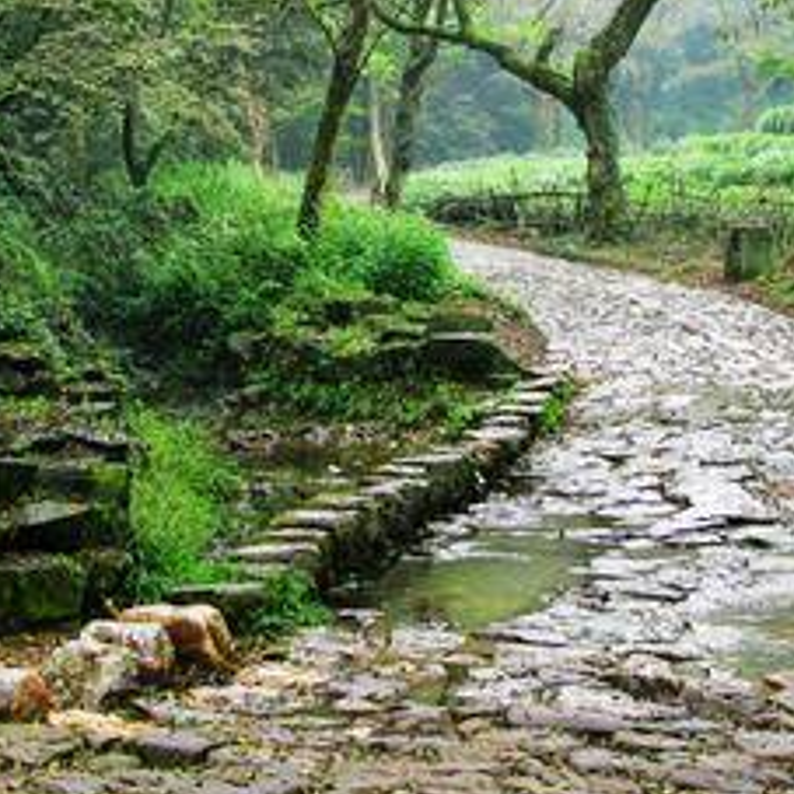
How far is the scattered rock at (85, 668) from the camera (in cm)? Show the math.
Edges: (42, 672), (140, 672)
Real span: about 39.6 cm
Apparent span = 140 - 42 = 98 px
Focal length: about 1510 px
Depth = focal length * real span / apparent span = 1510 * 39.6 / 98 = 610.2 cm
